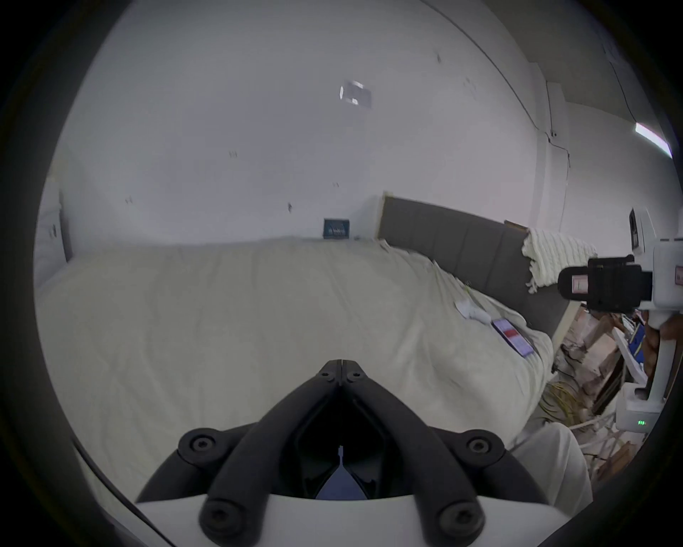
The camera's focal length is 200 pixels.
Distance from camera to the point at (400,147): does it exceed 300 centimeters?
No
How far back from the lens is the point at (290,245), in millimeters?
Maybe 969 millimeters.
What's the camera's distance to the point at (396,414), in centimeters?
Approximately 6.1 centimeters.
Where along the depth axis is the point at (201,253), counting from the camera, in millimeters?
The depth is 748 millimeters.
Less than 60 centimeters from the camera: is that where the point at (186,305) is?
Yes
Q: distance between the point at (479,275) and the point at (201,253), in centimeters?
About 116.2 centimeters, straight-line.
